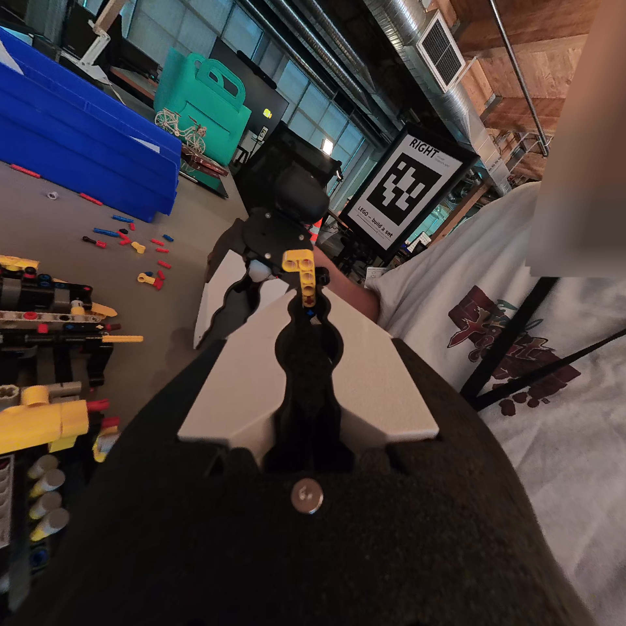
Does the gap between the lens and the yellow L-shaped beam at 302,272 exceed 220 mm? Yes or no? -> No.
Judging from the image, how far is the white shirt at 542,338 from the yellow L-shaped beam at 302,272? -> 262 mm or so.
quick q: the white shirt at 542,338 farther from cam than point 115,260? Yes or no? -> No.
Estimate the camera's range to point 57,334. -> 152 mm from the camera.
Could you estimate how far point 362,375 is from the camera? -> Looks like 81 mm.
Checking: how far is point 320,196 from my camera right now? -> Point 320,196 sits about 200 mm away.
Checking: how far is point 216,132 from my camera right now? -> The camera is 1114 mm from point 216,132.
